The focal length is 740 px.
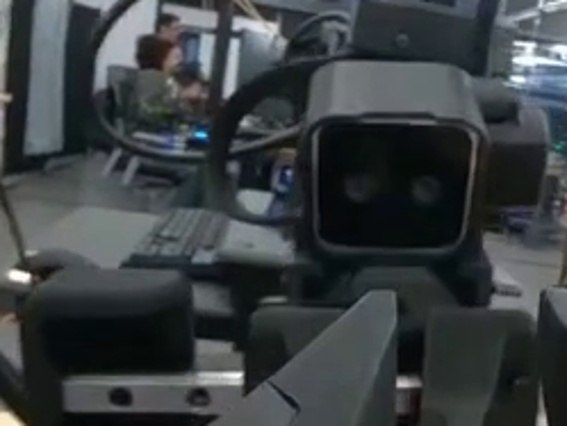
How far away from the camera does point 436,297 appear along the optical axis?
0.669 ft

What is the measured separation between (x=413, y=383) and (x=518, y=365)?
1.22 inches

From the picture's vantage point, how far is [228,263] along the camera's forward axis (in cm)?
109.1

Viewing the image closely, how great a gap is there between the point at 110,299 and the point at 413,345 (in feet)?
0.261

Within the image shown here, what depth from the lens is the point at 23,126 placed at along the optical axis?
542.2cm

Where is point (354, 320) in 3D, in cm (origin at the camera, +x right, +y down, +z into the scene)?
(0.9, 1.4, 9.4)

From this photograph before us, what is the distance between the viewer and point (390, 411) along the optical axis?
92 millimetres

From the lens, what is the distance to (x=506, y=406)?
179 mm

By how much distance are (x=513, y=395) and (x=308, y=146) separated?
0.270ft

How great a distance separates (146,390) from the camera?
0.662ft

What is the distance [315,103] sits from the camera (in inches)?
7.85

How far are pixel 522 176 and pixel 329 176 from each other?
0.059 metres

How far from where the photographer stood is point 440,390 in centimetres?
16.9

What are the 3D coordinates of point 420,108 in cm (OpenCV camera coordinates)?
(3.6, -2.7, 19.0)

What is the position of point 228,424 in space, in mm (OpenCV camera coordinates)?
(-4, 19, 67)

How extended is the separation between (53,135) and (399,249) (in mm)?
5830

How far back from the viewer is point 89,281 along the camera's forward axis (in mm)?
205

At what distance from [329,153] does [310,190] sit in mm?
13
